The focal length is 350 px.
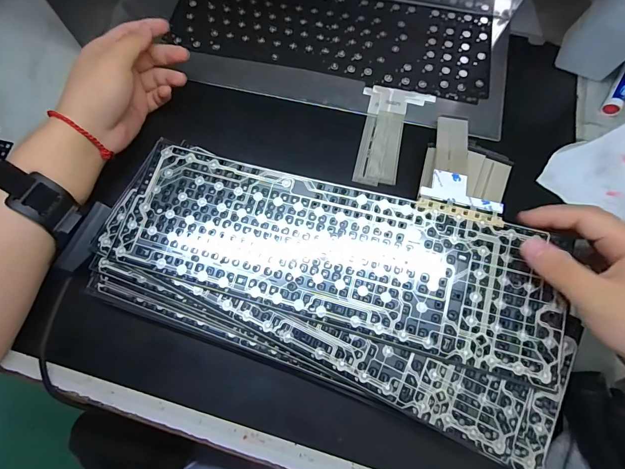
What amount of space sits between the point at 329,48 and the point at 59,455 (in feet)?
2.553

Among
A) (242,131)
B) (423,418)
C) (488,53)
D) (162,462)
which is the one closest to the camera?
(423,418)

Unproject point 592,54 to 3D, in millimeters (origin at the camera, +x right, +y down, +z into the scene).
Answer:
(293, -190, 391)

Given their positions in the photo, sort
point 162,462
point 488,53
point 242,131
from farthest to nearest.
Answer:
1. point 162,462
2. point 488,53
3. point 242,131

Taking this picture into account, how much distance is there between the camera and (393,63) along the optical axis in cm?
40.3

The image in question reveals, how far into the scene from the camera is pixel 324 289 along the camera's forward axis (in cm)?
28.9

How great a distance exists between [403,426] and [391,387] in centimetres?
5.7

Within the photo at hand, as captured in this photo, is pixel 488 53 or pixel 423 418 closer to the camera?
pixel 423 418

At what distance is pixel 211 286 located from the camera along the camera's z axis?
28.6 cm

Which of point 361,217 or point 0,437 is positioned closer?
point 361,217

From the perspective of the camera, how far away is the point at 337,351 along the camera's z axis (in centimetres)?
27.9

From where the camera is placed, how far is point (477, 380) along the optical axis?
0.273 metres

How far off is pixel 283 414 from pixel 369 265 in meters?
0.147

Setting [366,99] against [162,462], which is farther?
[162,462]

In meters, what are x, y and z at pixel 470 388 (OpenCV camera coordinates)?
(0.118, 0.117, 0.272)

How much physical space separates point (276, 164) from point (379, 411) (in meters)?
0.252

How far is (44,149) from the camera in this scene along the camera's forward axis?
0.898 ft

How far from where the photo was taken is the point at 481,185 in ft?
1.060

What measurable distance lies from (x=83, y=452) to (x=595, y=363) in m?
0.628

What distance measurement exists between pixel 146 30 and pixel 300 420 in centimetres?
38.2

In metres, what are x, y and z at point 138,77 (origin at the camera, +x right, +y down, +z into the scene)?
(-0.182, -0.163, 0.345)

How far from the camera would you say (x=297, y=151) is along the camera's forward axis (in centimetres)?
37.2

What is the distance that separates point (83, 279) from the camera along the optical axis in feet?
0.953
